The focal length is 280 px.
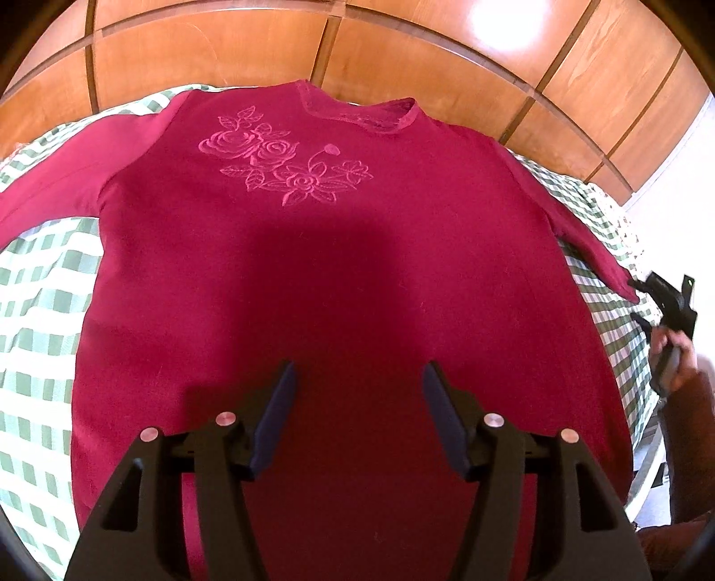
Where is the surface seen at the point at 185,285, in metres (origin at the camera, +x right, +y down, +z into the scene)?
(-0.087, -0.007, 0.122)

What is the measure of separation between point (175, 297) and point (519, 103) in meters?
0.621

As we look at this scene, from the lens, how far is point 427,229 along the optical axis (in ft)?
0.610

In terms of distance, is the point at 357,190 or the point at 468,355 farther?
the point at 357,190

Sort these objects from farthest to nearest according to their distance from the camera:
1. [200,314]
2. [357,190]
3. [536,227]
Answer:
[536,227] → [357,190] → [200,314]

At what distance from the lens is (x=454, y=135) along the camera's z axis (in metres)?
0.269

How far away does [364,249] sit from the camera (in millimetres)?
162

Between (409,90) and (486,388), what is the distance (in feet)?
1.517

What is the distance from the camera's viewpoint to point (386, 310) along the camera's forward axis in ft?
0.486

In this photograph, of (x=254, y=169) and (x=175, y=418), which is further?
(x=254, y=169)

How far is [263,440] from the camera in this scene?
73 millimetres

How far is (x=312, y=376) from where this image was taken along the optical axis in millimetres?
122

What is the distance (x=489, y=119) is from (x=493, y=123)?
14mm

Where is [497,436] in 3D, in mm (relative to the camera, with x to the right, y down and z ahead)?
(42, 40, 67)

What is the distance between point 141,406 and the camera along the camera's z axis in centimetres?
9.0

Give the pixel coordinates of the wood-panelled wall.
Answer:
[401,54]

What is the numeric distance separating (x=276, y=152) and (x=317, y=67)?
0.286 meters

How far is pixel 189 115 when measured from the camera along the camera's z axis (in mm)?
170
